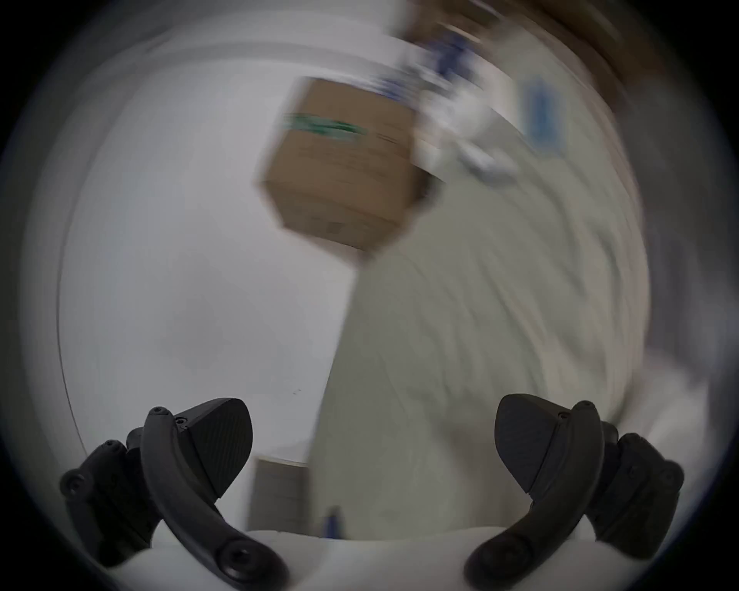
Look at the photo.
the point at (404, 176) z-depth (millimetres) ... 671
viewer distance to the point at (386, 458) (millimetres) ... 415
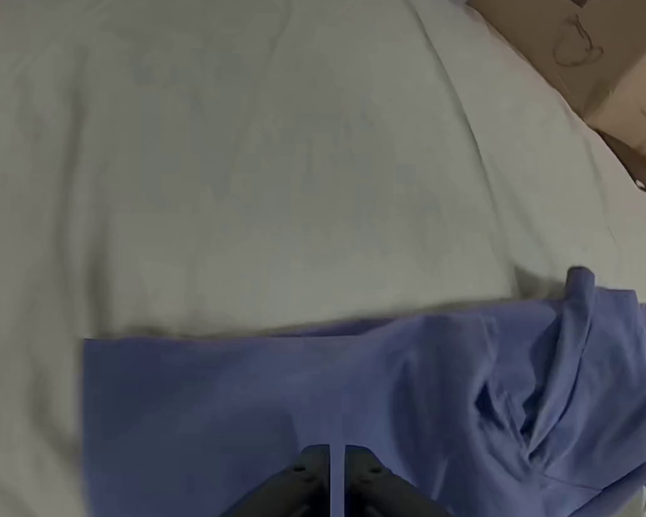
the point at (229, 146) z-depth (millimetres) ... 248
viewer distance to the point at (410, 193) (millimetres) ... 270
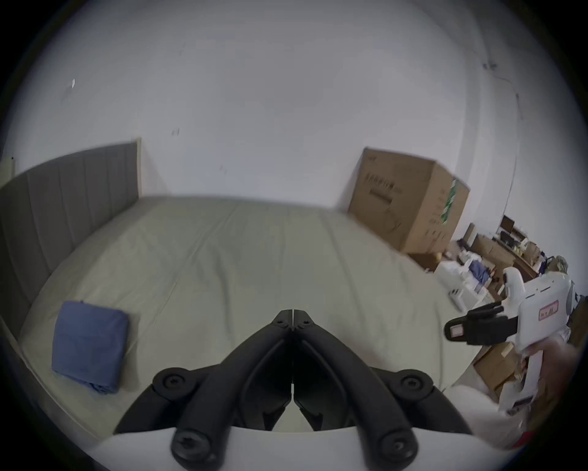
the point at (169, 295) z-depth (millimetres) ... 328
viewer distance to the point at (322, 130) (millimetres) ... 984
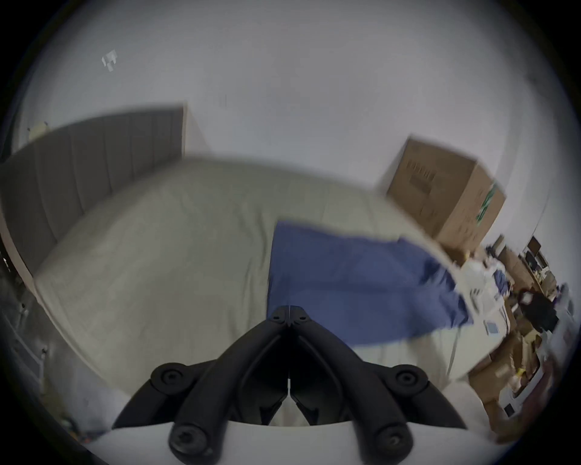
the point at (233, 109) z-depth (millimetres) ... 848
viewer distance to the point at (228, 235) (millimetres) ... 404
